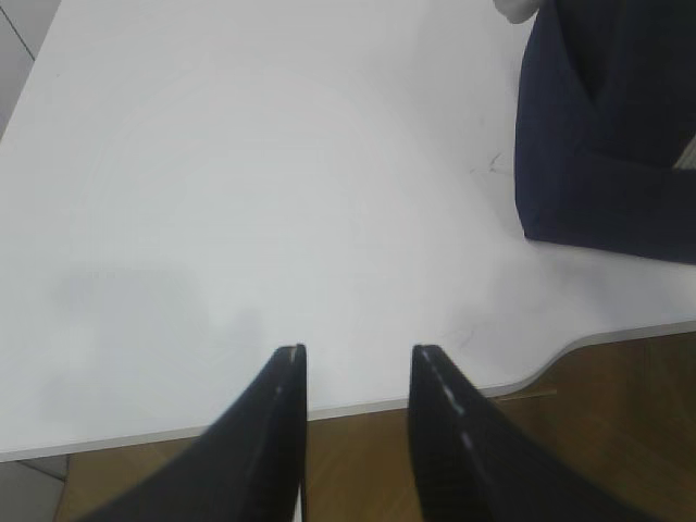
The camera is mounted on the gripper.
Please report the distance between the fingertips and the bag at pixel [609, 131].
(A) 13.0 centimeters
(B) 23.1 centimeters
B
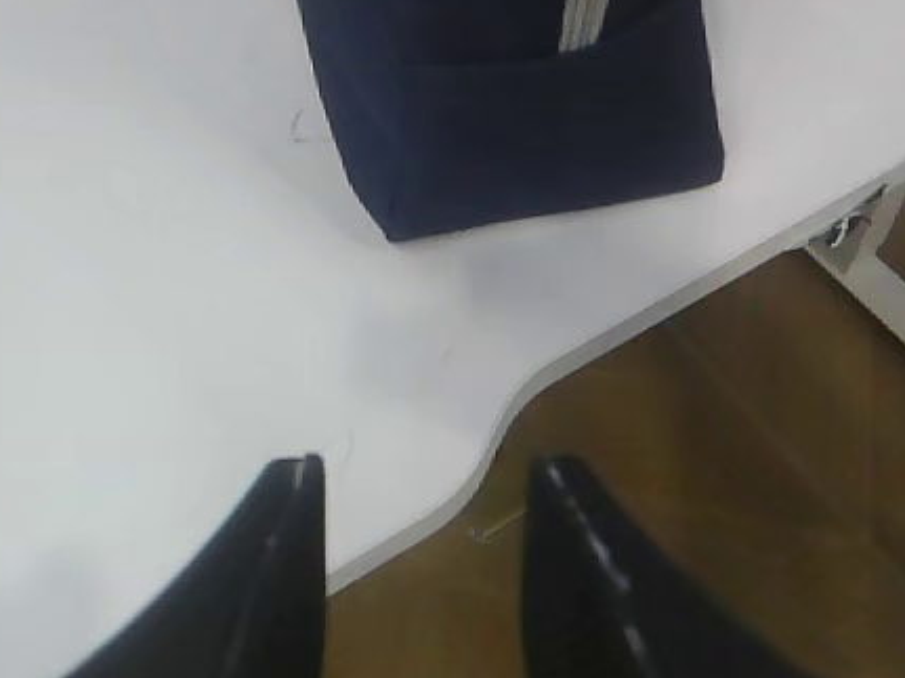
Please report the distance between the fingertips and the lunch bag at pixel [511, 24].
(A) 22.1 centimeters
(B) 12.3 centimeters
A
